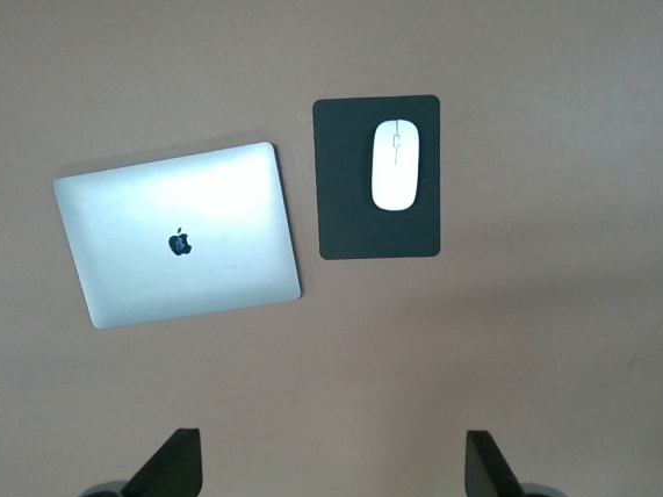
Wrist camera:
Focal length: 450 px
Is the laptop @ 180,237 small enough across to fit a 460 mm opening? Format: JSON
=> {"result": true}
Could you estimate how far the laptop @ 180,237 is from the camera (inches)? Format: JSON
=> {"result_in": 24.0}
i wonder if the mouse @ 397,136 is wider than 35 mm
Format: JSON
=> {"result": true}
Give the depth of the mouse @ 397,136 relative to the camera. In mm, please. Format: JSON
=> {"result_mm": 568}
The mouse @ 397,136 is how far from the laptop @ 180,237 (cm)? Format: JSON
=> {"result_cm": 31.9}
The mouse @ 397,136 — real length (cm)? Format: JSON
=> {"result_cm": 11.4}
